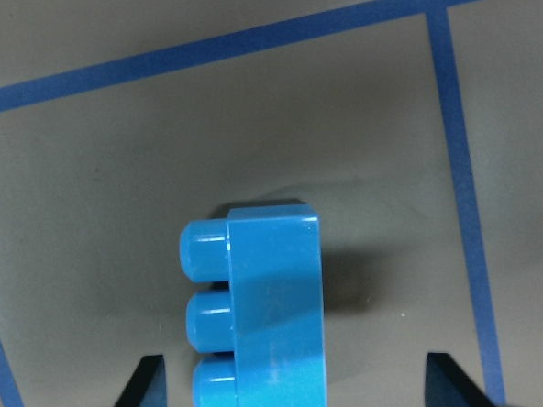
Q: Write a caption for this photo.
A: A bright blue toy brick lies on its side, with the dark tips of a gripper in view below.
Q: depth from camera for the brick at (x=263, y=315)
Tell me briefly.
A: 17.7 centimetres from the camera.
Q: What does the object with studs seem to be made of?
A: Shiny plastic
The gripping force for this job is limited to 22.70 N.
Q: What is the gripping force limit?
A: The gripping force limit is 22.70 N.
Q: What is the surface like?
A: It is a flat, plain grey surface marked with dark blue lines.
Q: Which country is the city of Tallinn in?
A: Estonia
